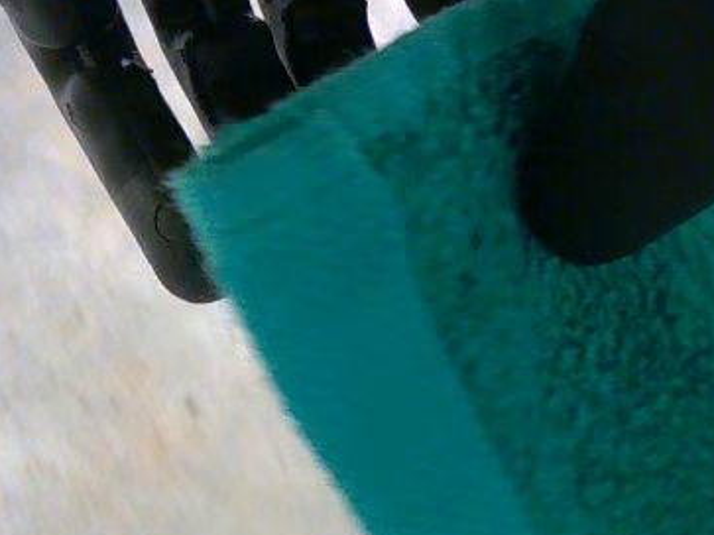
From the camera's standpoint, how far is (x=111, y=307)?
669 millimetres

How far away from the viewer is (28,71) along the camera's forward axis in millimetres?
883

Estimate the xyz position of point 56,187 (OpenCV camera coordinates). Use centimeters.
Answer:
(-28.9, -7.7, 76.7)

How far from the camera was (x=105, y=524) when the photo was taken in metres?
0.553

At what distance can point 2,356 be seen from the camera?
655 mm

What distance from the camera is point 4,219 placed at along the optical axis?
751 mm

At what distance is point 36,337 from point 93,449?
128 mm

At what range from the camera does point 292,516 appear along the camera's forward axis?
21.06 inches

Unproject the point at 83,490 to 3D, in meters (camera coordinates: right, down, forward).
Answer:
(-0.199, 0.163, 0.571)

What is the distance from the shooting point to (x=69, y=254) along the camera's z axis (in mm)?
711

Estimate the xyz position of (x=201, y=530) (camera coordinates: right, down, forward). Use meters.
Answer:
(-0.107, 0.183, 0.539)

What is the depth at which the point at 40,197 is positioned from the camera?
2.496ft

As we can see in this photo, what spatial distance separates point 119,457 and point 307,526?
0.158m

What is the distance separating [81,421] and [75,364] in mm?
55

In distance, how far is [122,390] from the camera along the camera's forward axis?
2.024 ft
